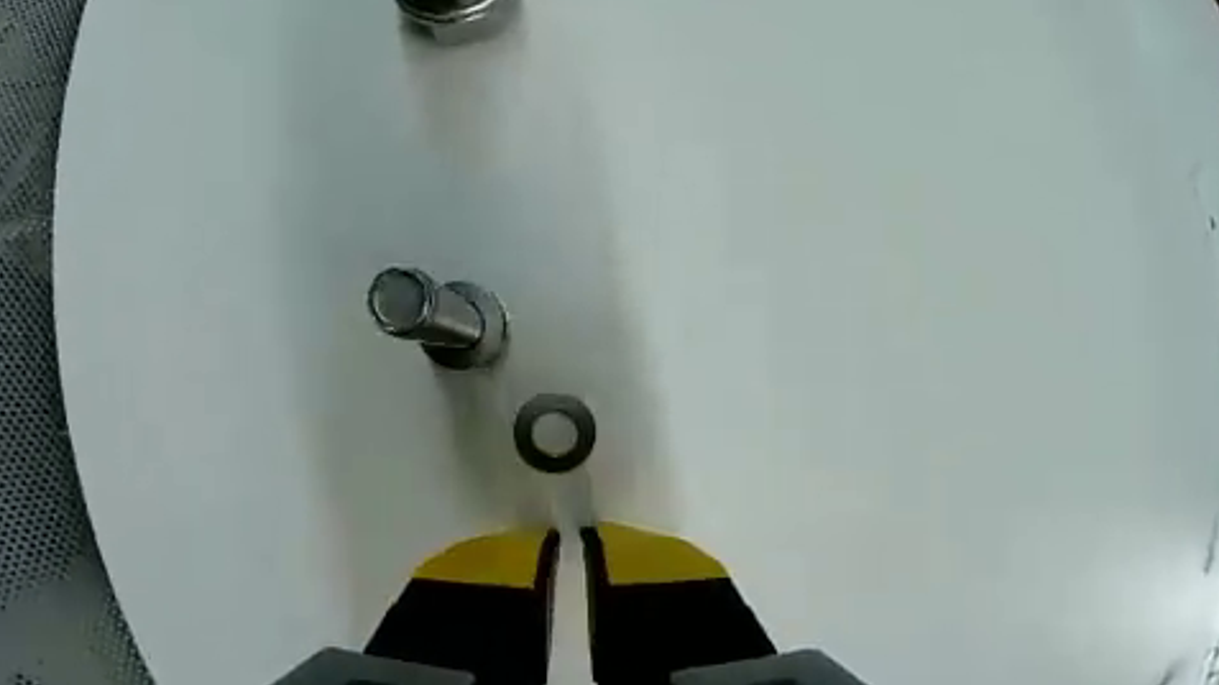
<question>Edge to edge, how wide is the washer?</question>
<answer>~1.9 centimeters.</answer>
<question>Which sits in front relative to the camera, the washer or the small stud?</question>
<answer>The small stud.</answer>
